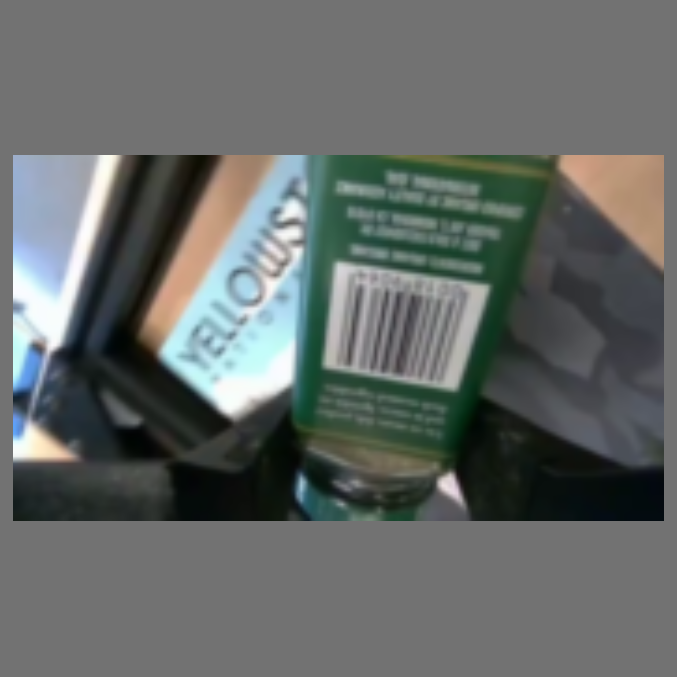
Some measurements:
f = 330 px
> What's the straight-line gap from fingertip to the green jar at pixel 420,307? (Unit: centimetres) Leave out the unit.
5.2
